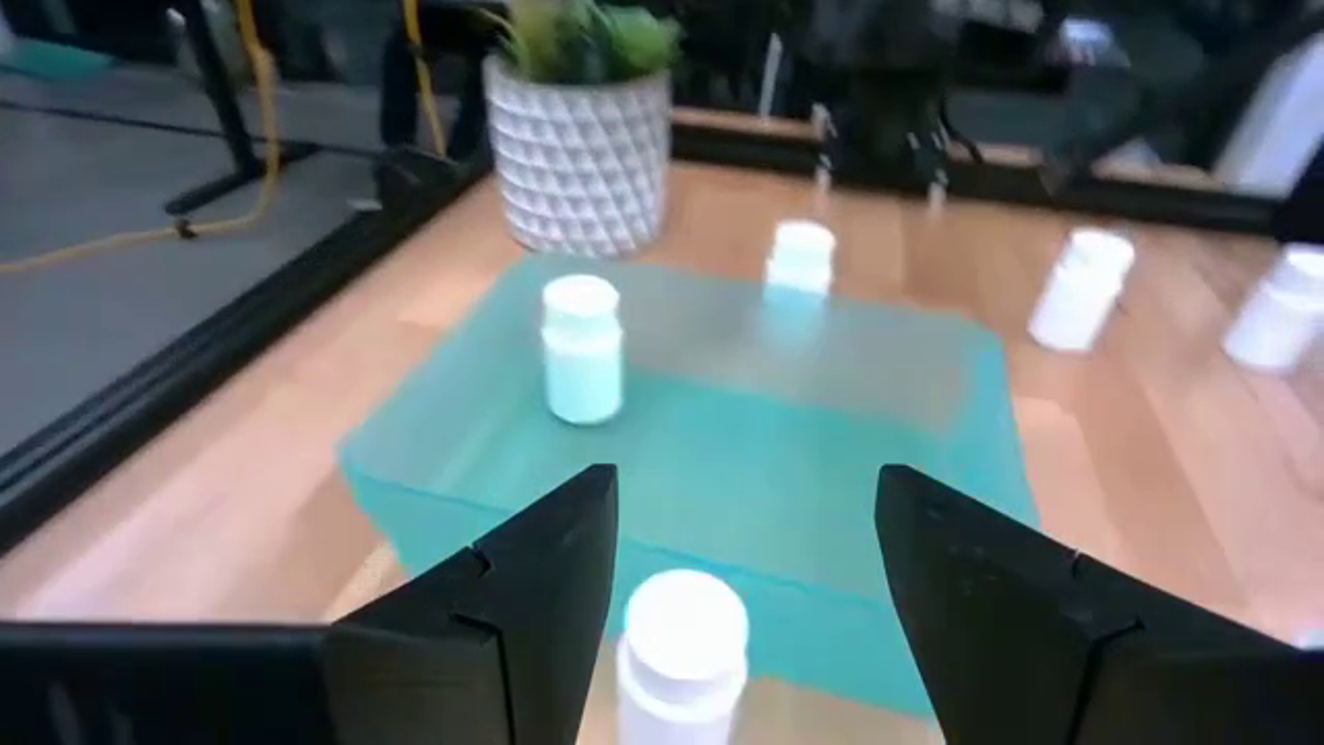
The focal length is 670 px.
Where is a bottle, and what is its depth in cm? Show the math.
Pixel: (582, 299)
Endpoints: (582, 276), (582, 425)
Size in pixels = 425 - 276 = 149 px
Physical size: about 7.8 cm
Distance = focal length * physical size / size in pixels = 670 * 7.8 / 149 = 35.1 cm
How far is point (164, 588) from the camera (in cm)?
27.2
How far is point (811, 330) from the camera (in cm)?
35.4
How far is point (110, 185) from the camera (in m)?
2.483
